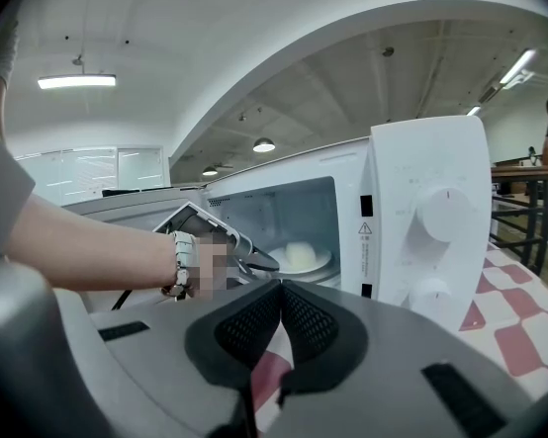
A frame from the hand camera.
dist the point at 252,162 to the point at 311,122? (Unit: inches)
~105.1 inches
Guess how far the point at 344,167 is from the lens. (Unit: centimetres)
~14.1 centimetres
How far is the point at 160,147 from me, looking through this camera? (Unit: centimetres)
~248.5 centimetres
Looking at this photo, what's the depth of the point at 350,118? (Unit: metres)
~3.353 metres
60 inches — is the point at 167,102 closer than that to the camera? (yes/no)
no
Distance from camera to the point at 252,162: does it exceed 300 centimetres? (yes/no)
yes
